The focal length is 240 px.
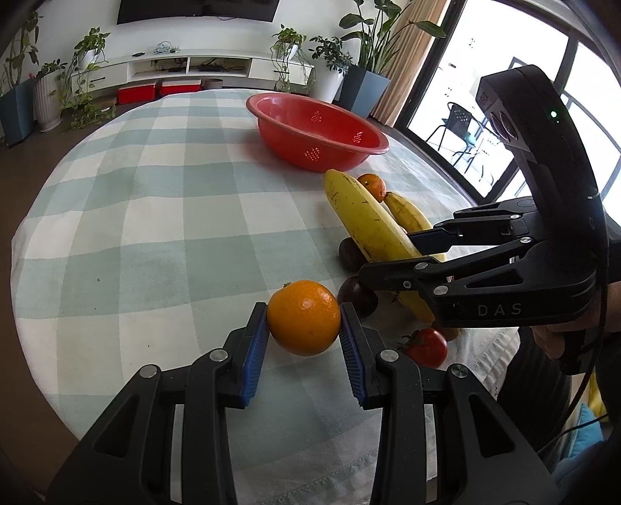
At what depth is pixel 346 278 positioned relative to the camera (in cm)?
19.2

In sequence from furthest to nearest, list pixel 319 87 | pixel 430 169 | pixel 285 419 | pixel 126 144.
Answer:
pixel 319 87
pixel 430 169
pixel 126 144
pixel 285 419

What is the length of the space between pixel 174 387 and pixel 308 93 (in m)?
2.33

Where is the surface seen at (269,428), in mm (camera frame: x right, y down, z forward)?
(-18, 98, 103)

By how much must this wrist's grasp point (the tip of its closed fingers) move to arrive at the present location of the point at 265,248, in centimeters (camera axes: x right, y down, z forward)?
(-2.9, -3.5, 5.7)

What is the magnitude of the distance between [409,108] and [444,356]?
115.53 inches

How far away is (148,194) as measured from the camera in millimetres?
183

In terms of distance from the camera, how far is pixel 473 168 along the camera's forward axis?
2115 millimetres

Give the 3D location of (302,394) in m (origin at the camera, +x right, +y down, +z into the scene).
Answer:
(0.000, 0.085, 0.122)

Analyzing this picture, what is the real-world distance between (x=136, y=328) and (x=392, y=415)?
14.3 cm

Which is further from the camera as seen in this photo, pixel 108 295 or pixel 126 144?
pixel 126 144

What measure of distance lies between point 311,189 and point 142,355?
0.22 meters

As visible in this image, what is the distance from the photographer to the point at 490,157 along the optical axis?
6.333 ft

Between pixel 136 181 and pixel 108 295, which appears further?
pixel 136 181

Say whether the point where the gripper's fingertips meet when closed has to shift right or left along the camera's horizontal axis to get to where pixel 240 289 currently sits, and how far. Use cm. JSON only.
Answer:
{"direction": "left", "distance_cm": 4.3}

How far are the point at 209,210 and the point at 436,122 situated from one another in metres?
2.98

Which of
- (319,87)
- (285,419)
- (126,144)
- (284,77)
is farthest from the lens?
(319,87)

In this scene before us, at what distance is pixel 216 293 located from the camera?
0.15 meters

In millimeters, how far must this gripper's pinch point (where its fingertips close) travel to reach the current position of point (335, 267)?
74

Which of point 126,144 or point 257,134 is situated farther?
point 257,134

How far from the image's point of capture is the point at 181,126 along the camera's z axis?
0.924 feet

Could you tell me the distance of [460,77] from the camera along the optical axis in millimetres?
1893

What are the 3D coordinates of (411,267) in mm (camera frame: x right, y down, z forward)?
(62, 11, 126)

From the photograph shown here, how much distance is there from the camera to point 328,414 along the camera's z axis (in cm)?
11.5

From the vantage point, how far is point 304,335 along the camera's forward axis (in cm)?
9.8

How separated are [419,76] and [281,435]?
3056 mm

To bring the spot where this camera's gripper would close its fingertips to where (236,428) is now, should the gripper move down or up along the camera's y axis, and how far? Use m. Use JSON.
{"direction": "down", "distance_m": 0.061}
